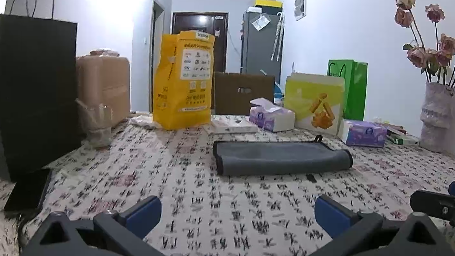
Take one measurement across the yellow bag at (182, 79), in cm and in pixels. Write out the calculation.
Physical size ≈ 19.2 cm
Opposite edges: (153, 78), (212, 82)
Apparent size = √((212 - 153)² + (82 - 78)²) = 59 px
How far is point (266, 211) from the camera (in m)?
0.330
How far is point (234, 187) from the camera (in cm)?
39.5
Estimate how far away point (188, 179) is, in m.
0.415
